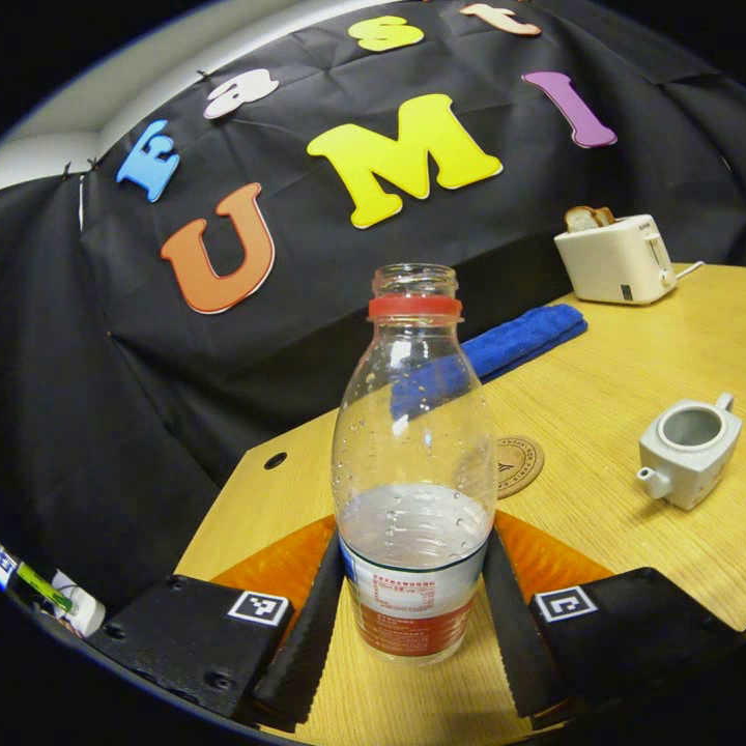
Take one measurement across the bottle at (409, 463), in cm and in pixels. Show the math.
True span ~ 5.4 cm
Opposite edges: (332, 465), (496, 461)
Span in pixels = sqrt((496 - 332)**2 + (465 - 461)**2) = 164 px
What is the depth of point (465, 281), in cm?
61.6
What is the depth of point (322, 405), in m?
0.708
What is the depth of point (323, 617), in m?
0.074
